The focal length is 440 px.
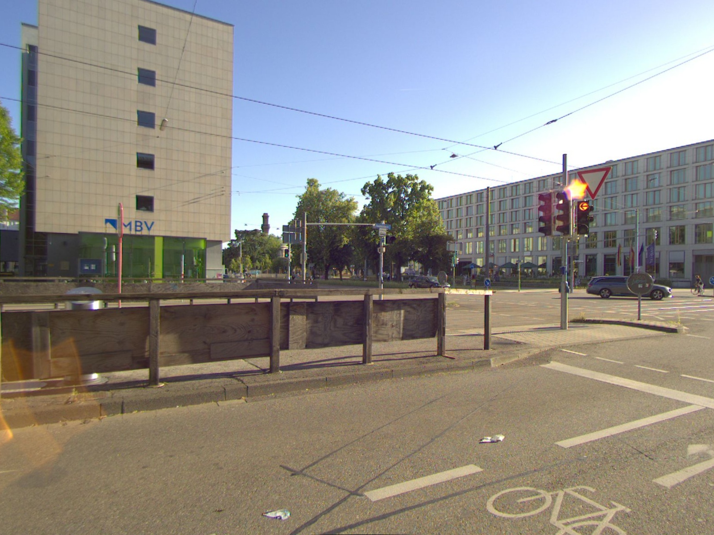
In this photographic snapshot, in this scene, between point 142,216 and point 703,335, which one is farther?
point 142,216

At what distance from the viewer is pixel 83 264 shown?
30.0 meters

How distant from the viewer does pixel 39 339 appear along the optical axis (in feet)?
15.0

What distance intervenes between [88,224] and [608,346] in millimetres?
36524

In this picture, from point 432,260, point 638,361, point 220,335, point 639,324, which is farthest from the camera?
point 432,260

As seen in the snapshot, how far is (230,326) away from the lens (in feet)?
18.1

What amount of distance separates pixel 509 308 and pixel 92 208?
105 ft

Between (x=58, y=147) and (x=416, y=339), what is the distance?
116 feet

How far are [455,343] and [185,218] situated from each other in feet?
112

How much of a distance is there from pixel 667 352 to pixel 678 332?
3.30 meters

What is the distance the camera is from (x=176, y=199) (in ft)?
122

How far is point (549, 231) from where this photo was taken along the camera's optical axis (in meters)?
11.2

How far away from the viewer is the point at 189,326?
5309 millimetres

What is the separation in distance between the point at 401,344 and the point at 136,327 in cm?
446

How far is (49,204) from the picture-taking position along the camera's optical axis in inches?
1299

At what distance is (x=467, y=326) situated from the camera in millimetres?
11279

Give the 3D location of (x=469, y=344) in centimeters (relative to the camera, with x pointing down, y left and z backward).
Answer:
(137, -207, -803)

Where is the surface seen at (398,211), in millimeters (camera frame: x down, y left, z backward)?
(-8191, -6392, -67468)

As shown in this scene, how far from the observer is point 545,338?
30.9 ft

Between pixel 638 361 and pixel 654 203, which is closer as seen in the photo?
pixel 638 361

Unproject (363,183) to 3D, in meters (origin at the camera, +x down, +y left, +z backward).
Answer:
(-12.30, -1.11, -66.76)

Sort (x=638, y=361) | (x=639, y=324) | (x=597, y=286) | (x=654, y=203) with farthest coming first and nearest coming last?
(x=654, y=203) → (x=597, y=286) → (x=639, y=324) → (x=638, y=361)
